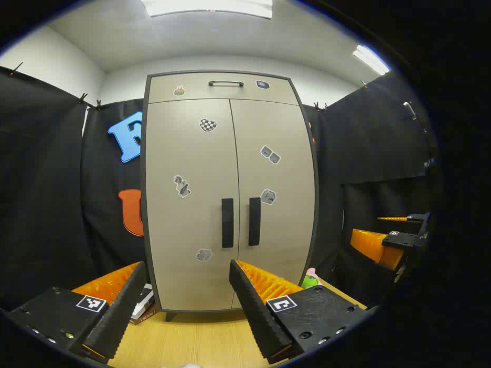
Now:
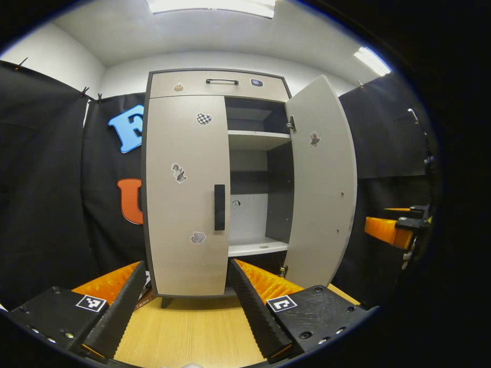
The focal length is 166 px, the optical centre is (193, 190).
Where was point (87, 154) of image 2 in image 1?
[84, 165]
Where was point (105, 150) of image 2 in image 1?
[105, 159]
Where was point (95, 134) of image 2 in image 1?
[94, 143]
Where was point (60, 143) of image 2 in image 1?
[57, 154]
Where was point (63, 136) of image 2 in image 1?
[60, 146]
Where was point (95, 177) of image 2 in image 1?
[92, 187]
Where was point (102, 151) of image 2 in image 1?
[101, 160]
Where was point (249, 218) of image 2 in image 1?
hidden
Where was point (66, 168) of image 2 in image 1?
[64, 178]
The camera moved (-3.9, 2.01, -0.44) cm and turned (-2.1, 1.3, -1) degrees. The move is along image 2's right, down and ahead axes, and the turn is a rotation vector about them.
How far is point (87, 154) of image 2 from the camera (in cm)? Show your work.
Match in image 1: (84, 165)
Lens distortion: too large to triangulate
Depth ~ 69.4 cm
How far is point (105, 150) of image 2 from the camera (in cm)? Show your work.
Match in image 1: (105, 159)
Lens distortion: too large to triangulate
Depth ~ 70.2 cm
